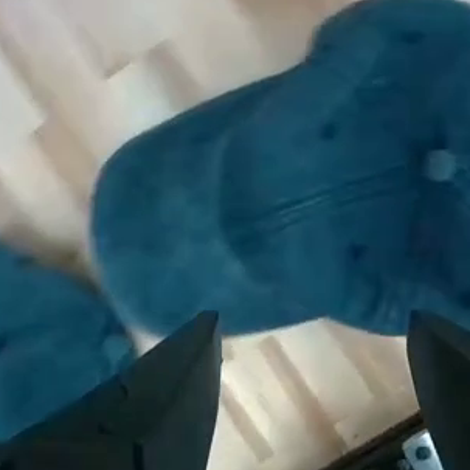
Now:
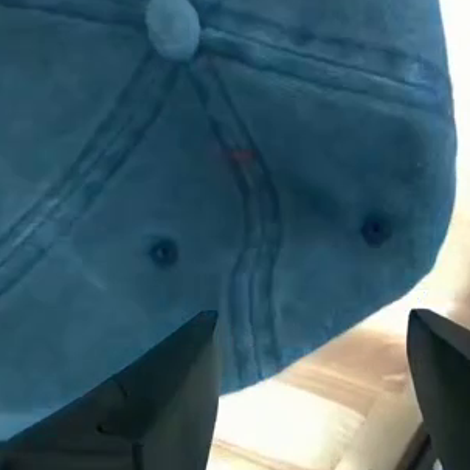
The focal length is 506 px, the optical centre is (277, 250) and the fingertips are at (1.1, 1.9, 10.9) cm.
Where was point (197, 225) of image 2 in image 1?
[380, 249]
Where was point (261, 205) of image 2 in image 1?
[414, 262]
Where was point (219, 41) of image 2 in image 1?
[456, 187]
